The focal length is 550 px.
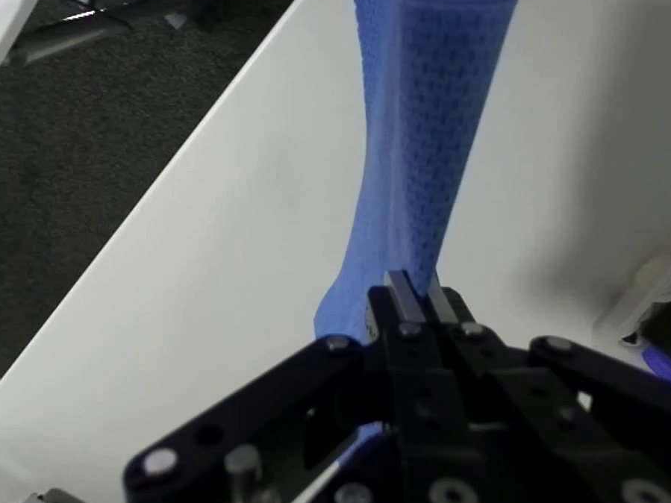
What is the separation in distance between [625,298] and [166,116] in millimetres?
1241

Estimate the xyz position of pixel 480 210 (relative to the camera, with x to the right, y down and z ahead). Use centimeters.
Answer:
(10.1, -2.8, 38.3)

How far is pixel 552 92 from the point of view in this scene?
336 millimetres

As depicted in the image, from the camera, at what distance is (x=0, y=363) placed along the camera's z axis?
2.007m

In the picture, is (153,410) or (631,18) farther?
(153,410)

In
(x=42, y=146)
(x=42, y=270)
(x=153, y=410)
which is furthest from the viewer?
(x=42, y=270)

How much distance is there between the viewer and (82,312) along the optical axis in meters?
0.512

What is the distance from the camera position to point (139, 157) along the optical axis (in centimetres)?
146.6

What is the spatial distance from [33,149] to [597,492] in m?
1.727

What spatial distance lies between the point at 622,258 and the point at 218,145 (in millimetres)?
297

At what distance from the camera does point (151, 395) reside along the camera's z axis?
21.29 inches

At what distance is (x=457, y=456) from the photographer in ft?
0.276

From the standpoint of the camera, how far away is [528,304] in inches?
16.43

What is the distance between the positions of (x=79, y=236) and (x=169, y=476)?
1.739m

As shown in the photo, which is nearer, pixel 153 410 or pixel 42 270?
pixel 153 410

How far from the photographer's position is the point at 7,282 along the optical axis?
1797mm

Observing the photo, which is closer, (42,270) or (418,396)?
(418,396)

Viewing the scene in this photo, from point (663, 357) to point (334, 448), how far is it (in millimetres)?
364

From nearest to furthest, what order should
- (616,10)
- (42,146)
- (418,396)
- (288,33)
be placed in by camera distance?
(418,396) < (616,10) < (288,33) < (42,146)

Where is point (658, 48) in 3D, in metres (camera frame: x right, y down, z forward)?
(0.184, -0.116, 0.316)

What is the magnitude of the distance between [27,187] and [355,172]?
1526 mm

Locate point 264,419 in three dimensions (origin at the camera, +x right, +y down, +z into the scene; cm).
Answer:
(-1.3, 3.0, 9.6)

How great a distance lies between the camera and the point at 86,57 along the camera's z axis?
4.435 feet
